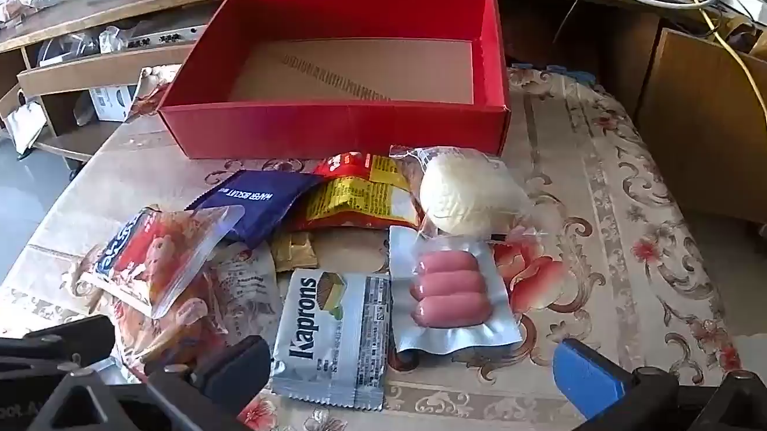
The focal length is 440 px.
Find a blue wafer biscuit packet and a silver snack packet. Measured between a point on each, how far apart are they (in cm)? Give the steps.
Blue wafer biscuit packet: at (267, 194), depth ≈ 28.7 cm
Silver snack packet: at (335, 328), depth ≈ 22.6 cm
Gap across the image ≈ 9.8 cm
Depth gap = 28.7 − 22.6 = 6.1 cm
Total distance = √(gap across the image² + depth gap²) = √(9.8² + 6.1²) = 11.5 cm
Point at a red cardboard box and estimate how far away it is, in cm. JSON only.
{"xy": [308, 70], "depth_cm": 41.7}
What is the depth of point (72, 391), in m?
0.064
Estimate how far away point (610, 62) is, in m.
0.574
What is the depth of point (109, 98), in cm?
68.8
